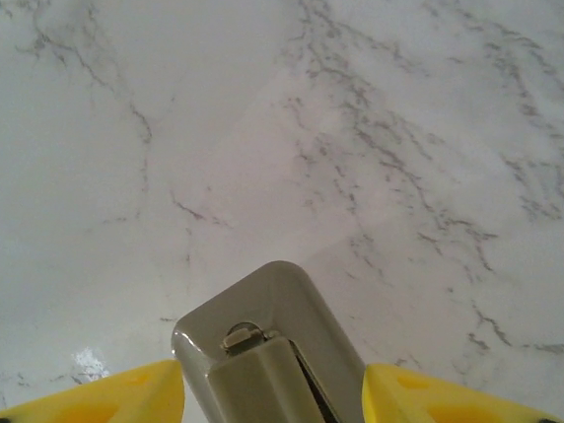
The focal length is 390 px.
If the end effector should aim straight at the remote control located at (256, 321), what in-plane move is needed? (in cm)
left: 0.5cm, then up: 0.1cm
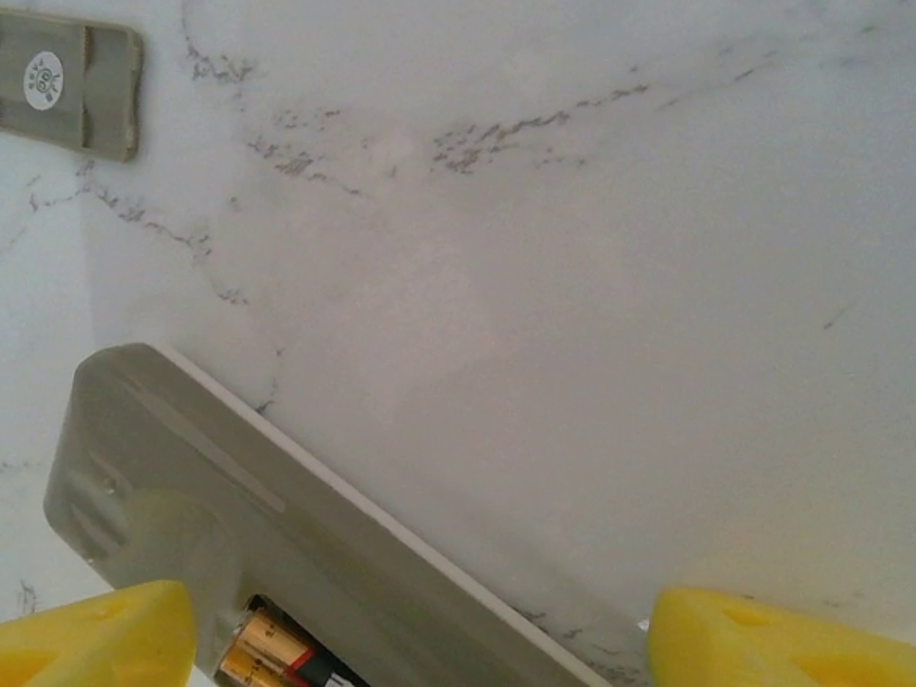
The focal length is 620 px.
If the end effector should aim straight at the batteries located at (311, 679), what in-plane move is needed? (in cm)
left: 1.7cm, then down: 0.7cm
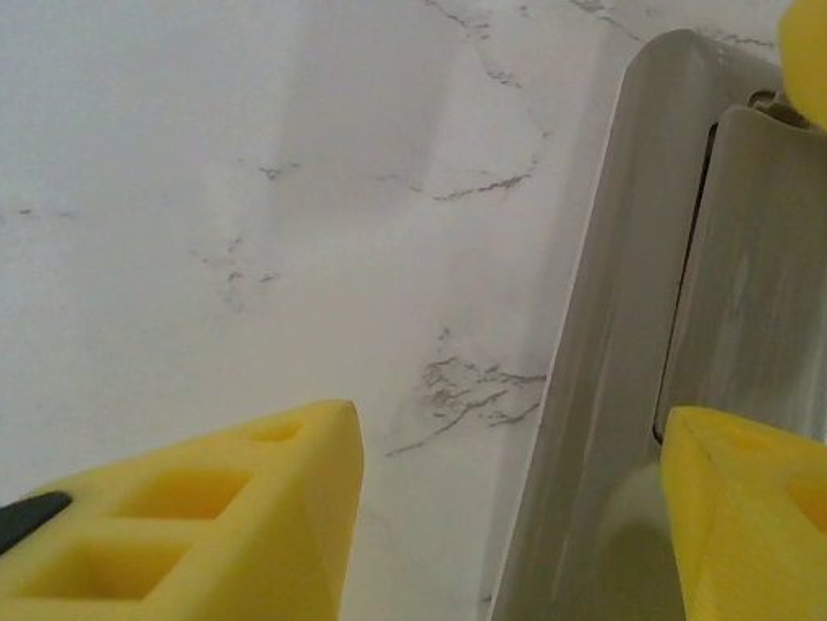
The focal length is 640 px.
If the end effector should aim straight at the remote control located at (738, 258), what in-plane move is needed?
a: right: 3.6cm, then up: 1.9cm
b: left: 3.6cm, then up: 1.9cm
a
